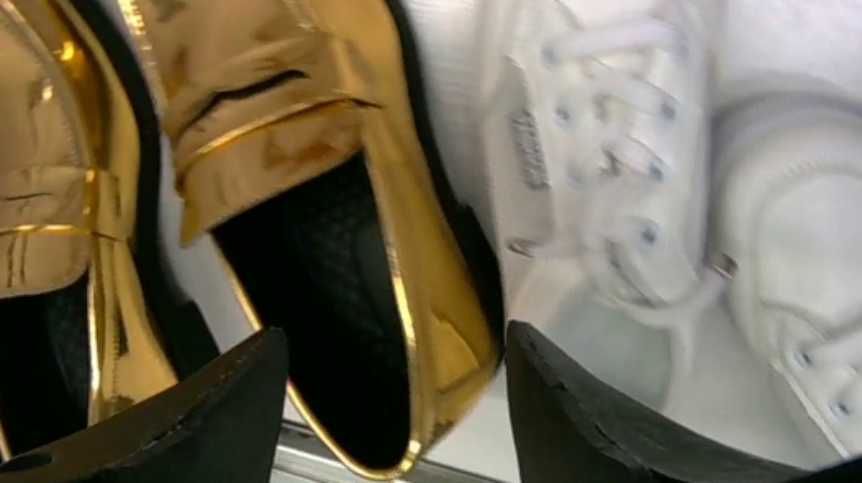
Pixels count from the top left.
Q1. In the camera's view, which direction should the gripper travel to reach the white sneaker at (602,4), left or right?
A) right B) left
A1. A) right

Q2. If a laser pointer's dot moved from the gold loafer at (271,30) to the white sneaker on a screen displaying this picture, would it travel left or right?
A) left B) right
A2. B) right

